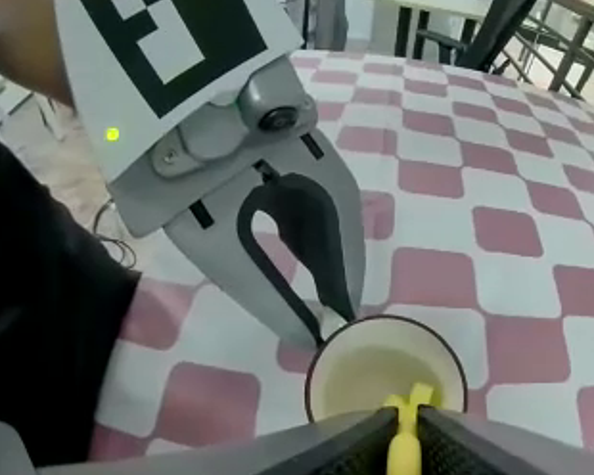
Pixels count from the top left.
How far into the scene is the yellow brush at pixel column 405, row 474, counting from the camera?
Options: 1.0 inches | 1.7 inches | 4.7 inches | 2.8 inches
2.8 inches

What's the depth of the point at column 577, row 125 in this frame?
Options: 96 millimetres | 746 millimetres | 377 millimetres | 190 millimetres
377 millimetres

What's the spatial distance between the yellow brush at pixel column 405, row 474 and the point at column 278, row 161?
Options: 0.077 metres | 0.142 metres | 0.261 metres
0.142 metres

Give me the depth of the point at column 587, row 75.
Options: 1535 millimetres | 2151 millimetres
2151 millimetres

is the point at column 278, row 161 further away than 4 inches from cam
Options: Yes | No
Yes

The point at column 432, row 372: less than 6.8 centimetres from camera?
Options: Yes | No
No

